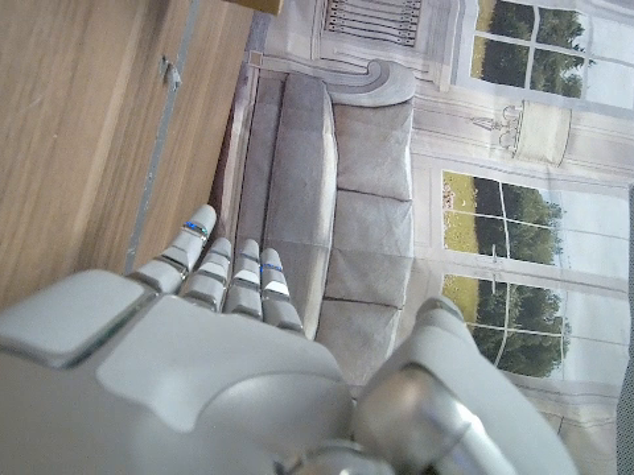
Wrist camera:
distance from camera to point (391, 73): 23.9 inches.
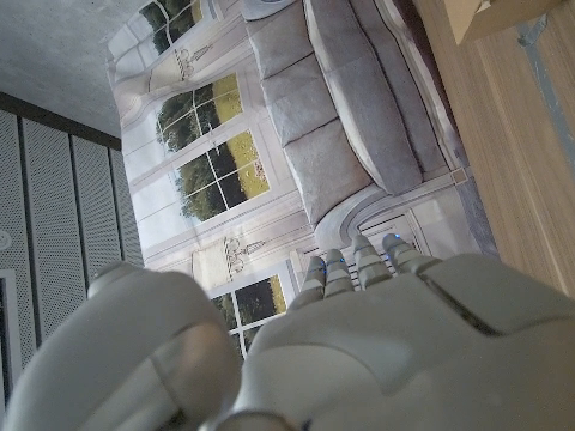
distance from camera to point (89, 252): 52.1 inches.
